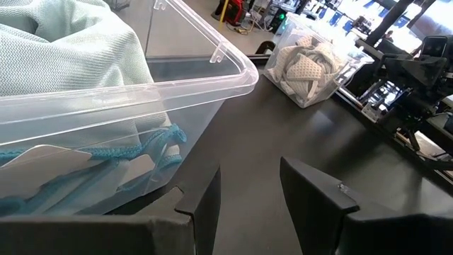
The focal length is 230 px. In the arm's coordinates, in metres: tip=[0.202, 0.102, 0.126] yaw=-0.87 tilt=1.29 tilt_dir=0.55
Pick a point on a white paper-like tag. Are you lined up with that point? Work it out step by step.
White paper-like tag: pixel (142, 165)
Where the gripper would land, going straight down: below the picture
Gap right in the picture ~ -0.047 m
Gap up in the picture ~ 0.045 m
Picture right, in the arm's axes = (cos(yaw), sin(yaw)) = (cos(-0.87), sin(-0.87)) = (0.645, -0.764)
Picture up, in the arm's axes = (-sin(yaw), cos(yaw)) = (0.764, 0.645)
Move = gap right * picture right + gap up * picture up = -0.047 * (0.645, -0.764) + 0.045 * (0.764, 0.645) = (0.004, 0.065) m
New position = tip + move = (0.202, 0.102) + (0.004, 0.065) = (0.206, 0.167) m
Distance to move = sqrt(0.004**2 + 0.065**2) = 0.065 m
Lined up (within 0.02 m)? 0.065 >= 0.02, so no
